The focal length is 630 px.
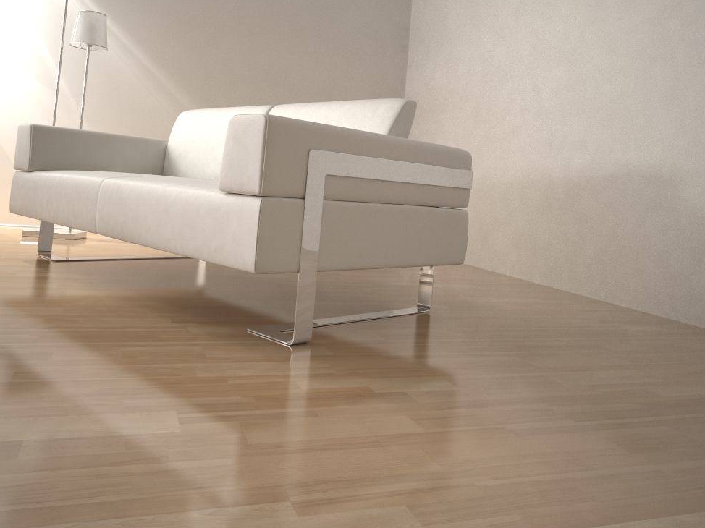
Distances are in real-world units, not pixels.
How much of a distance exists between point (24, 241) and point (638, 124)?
3.06 m

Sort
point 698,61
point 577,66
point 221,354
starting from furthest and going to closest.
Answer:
point 577,66, point 698,61, point 221,354

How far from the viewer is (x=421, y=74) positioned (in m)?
4.62

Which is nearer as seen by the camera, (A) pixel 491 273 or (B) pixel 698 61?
(B) pixel 698 61

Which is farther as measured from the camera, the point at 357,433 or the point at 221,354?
the point at 221,354

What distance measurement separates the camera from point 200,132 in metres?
2.85

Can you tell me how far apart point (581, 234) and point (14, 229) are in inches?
128

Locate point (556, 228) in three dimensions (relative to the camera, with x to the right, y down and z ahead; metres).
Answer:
(1.02, -0.18, 3.20)

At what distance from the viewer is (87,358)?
1422mm

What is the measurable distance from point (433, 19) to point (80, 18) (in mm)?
2412

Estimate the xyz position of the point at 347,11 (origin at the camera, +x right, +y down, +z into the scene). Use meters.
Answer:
(-0.04, -1.92, 4.62)

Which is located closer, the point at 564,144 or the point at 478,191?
the point at 564,144

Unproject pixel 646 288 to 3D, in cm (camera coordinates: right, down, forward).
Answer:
(121, 10, 267)

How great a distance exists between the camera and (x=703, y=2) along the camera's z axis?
2.35 metres

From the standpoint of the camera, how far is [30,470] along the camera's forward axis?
35.7 inches

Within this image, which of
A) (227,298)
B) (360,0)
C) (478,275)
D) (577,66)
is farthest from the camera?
(360,0)

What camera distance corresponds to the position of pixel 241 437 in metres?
1.07

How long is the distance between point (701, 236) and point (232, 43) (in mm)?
3275

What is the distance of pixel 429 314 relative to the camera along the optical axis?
2249mm

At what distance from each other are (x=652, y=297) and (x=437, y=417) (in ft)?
5.81

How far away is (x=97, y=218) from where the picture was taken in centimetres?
213

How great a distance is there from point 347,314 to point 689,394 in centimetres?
101

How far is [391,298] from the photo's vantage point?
2513 mm
